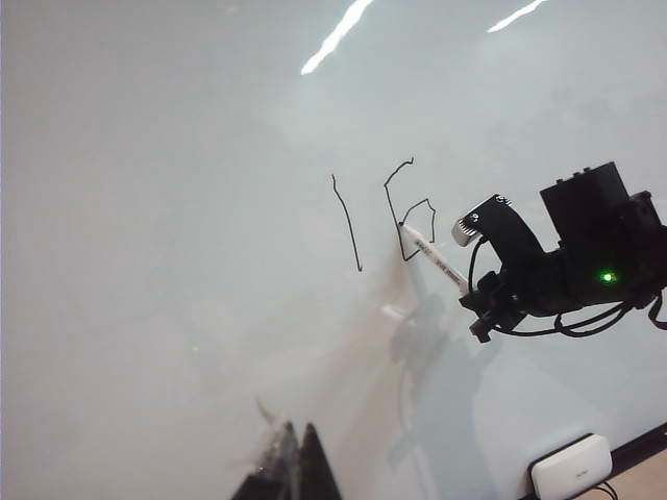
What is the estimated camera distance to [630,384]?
2.390 ft

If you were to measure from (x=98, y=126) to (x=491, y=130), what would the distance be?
459mm

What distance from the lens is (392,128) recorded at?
1.883 ft

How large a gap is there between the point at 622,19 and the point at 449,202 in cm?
37.2

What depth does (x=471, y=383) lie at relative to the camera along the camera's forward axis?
2.101 ft

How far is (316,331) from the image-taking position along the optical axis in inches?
22.35

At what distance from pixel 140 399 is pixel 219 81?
0.352 metres

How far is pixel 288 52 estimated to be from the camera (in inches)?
20.78

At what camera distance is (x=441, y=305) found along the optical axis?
617 millimetres

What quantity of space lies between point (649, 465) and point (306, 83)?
1743 millimetres

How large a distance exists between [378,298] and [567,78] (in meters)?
0.394

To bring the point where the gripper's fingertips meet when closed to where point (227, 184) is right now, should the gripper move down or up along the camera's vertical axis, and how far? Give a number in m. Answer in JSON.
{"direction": "up", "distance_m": 0.111}

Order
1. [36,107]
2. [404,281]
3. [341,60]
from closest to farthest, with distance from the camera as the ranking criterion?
[36,107], [341,60], [404,281]

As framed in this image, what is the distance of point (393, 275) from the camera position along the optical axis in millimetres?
592

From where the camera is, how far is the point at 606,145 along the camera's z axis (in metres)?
0.671

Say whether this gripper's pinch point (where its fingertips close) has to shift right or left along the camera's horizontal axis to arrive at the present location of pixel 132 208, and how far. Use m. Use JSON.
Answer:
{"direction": "left", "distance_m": 0.208}

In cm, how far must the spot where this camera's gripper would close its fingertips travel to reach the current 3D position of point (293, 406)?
49.6

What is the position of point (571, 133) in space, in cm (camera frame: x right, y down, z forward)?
(31.4, -16.1, 65.2)

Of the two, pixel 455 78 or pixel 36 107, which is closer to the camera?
pixel 36 107

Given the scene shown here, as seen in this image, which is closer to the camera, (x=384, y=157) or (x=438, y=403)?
(x=384, y=157)

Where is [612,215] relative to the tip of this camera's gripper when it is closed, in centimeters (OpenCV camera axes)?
(22.4, -6.7, 28.4)

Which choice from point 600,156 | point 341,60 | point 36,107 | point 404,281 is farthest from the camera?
point 600,156

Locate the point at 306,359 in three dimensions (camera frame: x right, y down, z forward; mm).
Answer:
(-43, 130, 567)

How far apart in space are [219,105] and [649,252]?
0.427m

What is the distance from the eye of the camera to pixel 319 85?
542 millimetres

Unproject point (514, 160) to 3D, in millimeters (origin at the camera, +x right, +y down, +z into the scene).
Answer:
(227, -120, 627)

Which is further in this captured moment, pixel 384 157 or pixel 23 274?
pixel 384 157
